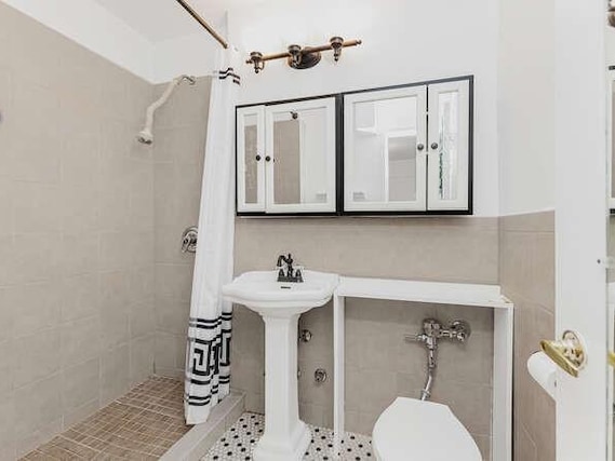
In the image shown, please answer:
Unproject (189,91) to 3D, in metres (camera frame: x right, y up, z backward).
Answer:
(-0.79, 0.93, -2.15)

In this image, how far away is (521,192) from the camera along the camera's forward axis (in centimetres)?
125

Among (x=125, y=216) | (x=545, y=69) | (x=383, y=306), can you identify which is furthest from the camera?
(x=125, y=216)

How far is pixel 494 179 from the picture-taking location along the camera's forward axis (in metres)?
1.53

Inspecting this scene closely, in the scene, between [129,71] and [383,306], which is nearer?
[383,306]

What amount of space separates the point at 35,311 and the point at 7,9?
1.42 m

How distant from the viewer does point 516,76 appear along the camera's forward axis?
4.26 ft

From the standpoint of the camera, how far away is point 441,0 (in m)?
1.59

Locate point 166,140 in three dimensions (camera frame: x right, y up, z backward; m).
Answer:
(-0.97, 0.62, -2.22)

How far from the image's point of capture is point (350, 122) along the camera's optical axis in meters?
1.68

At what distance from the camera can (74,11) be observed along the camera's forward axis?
1.77 metres

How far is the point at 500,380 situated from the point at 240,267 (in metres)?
1.43

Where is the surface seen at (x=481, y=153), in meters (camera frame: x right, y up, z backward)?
(0.82, 0.36, -1.55)

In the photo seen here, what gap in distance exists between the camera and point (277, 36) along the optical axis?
73.3 inches

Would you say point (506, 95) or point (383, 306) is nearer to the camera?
point (506, 95)

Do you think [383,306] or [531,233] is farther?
[383,306]

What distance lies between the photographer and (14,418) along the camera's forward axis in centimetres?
148

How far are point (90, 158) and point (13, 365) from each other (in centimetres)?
111

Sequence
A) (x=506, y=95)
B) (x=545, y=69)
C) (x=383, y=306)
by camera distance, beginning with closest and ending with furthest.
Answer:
(x=545, y=69), (x=506, y=95), (x=383, y=306)

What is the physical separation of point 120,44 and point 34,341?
1.79 metres

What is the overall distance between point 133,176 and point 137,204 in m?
0.19

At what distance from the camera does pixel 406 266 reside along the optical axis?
1668mm

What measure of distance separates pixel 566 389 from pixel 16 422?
2.11 m
